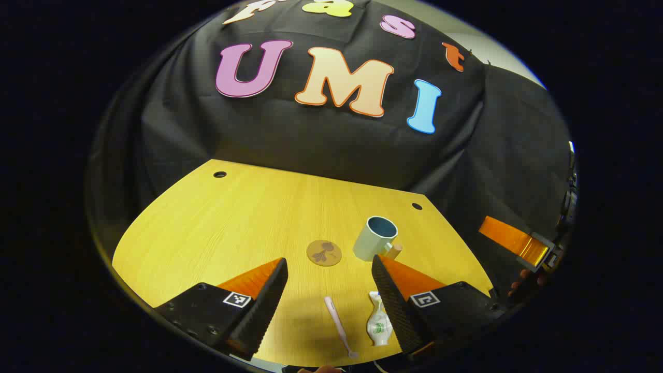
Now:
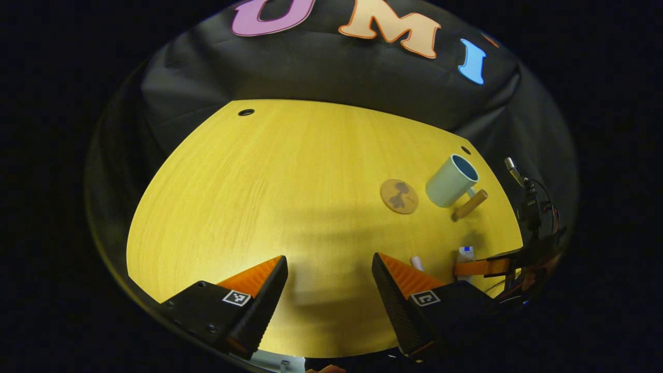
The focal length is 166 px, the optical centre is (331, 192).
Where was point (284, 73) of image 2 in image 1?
[253, 142]
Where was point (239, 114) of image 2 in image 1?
[214, 175]
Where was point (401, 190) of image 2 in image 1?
[326, 249]
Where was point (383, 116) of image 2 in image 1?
[333, 182]
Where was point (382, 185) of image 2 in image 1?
[309, 244]
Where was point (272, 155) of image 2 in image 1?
[230, 214]
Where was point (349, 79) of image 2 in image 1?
[305, 149]
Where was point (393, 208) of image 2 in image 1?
[315, 261]
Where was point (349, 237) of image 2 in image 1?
hidden
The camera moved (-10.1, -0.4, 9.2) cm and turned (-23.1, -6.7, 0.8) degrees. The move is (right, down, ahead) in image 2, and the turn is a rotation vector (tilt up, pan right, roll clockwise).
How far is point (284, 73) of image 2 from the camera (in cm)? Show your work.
Same point in image 1: (253, 142)
Lens distortion: too large to triangulate
Depth ≈ 39.6 cm
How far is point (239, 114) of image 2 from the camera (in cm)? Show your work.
Same point in image 1: (214, 175)
Lens distortion: too large to triangulate
Depth ≈ 41.2 cm
